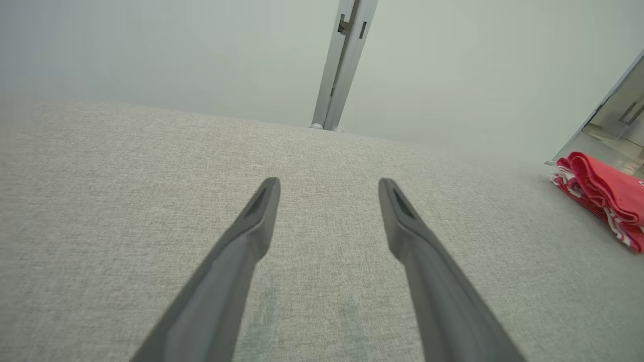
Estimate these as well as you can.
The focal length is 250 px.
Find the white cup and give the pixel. This photo doesn't show any white cup.
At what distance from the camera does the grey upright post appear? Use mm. 579 millimeters
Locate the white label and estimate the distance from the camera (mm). I can't see the white label here.
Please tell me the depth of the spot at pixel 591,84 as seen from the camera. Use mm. 778 millimeters
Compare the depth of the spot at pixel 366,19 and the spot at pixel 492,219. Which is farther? the spot at pixel 366,19
